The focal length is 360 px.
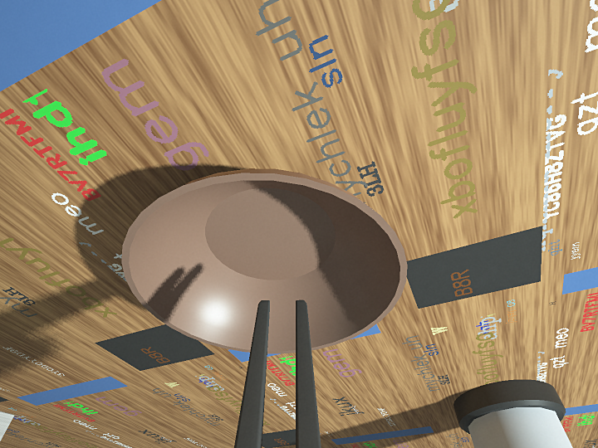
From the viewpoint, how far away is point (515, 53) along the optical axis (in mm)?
129

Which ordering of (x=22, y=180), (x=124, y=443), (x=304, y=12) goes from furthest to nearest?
(x=124, y=443), (x=22, y=180), (x=304, y=12)

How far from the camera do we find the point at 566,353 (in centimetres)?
27.8

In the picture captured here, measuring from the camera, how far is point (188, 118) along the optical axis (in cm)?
14.6

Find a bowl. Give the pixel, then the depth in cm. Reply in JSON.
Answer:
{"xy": [263, 256], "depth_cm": 19.7}

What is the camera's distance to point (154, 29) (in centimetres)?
12.4

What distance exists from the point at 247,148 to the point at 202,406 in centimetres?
29.9

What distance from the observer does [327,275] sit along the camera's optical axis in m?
0.20

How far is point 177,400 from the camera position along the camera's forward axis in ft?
1.12

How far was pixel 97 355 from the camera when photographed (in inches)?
11.14

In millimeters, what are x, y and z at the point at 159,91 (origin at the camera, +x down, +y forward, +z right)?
(-51, 139, -54)

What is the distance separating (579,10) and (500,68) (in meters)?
0.03

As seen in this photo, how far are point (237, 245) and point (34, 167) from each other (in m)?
0.10

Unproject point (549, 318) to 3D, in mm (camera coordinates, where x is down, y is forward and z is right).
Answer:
(65, 246, 171)

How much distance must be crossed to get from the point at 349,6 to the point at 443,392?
32.9cm

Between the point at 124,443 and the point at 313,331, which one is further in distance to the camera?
the point at 124,443

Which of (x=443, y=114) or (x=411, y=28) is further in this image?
(x=443, y=114)

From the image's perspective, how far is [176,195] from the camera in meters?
0.13
